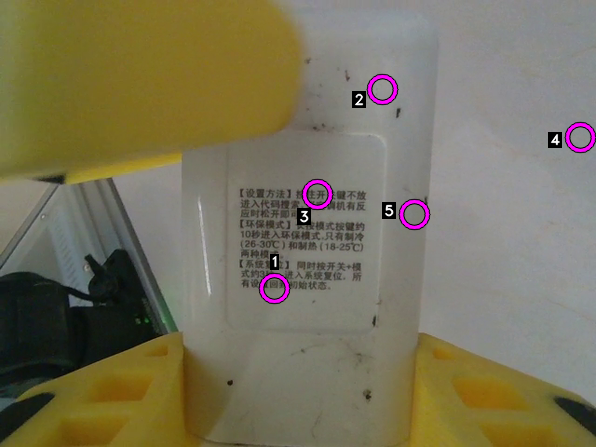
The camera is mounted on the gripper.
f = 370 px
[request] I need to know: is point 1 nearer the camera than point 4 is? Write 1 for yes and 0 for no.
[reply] 1
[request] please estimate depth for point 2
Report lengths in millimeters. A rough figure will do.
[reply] 73 millimetres
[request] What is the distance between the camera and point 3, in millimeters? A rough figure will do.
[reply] 74 millimetres
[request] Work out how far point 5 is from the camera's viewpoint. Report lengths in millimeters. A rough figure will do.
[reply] 75 millimetres
